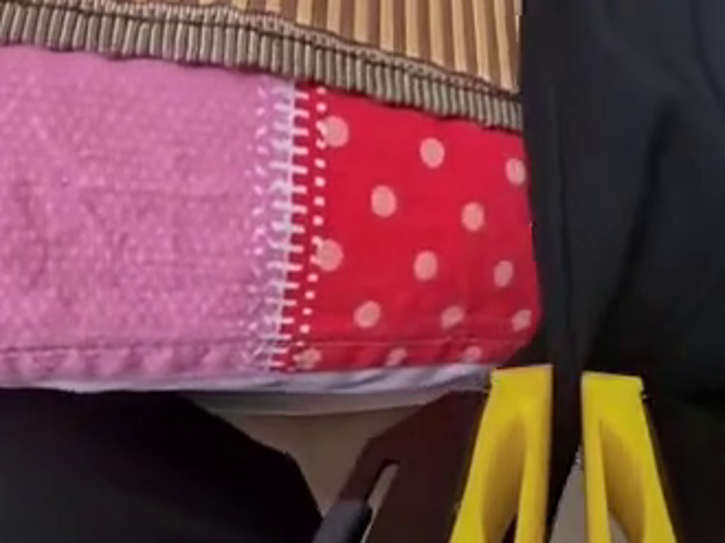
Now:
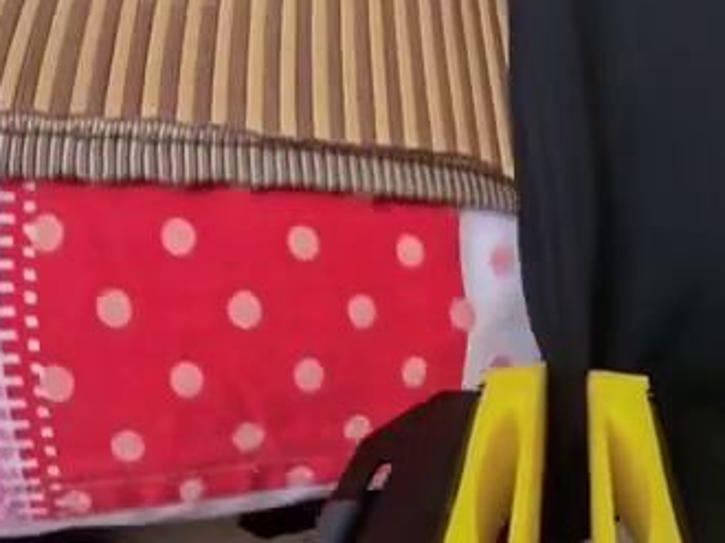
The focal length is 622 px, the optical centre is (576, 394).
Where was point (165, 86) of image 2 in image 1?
[424, 37]
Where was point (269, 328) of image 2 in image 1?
[487, 236]
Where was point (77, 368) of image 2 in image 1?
[347, 244]
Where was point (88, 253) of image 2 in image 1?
[369, 156]
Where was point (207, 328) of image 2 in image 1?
[446, 229]
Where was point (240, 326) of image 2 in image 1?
[469, 231]
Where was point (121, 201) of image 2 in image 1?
[396, 120]
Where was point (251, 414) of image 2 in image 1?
[460, 300]
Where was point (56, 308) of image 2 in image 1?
[336, 192]
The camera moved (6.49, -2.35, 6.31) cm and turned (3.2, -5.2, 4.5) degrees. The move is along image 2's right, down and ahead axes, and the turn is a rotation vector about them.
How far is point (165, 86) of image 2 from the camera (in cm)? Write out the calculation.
Same point in image 1: (424, 37)
Lens distortion: too large to triangulate
Depth ~ 12.9 cm
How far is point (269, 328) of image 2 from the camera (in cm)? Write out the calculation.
Same point in image 1: (487, 236)
Lens distortion: too large to triangulate
Depth ~ 15.1 cm
